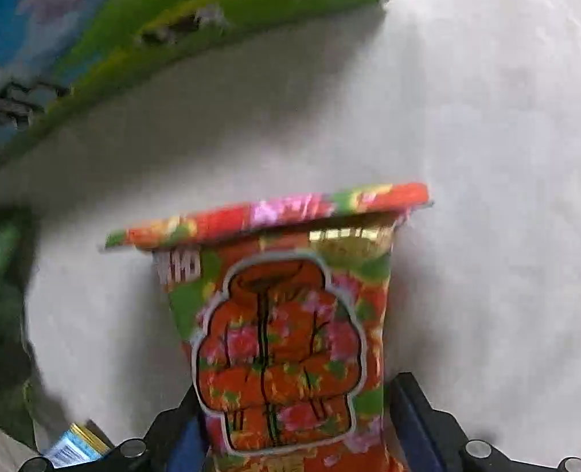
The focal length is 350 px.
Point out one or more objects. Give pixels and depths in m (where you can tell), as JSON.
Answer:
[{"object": "painted backdrop board", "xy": [106, 2]}, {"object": "red-orange flowered snack bag", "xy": [289, 351], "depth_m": 0.086}, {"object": "white cloth", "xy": [536, 184], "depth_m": 0.097}]

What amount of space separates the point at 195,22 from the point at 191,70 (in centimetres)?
2.5

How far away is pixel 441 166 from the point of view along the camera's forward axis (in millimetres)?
102

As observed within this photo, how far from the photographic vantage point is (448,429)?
2.99 inches

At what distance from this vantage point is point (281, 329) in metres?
0.086

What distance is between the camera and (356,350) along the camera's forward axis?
0.086 metres

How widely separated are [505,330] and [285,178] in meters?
0.090

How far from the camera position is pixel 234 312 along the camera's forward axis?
8.7 cm

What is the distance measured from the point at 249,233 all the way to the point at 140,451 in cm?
6.0

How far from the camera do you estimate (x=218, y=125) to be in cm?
11.2

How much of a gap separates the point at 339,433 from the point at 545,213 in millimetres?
98

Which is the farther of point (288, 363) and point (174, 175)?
point (174, 175)

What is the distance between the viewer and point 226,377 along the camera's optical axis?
0.088 m

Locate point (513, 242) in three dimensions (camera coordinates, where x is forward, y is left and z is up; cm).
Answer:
(10.0, -7.3, 0.0)

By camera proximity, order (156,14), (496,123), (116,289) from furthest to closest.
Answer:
1. (116,289)
2. (496,123)
3. (156,14)

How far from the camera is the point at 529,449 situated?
0.331 ft

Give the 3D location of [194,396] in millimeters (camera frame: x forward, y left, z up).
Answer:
(96, 30, -48)

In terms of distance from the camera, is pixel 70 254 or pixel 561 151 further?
pixel 70 254
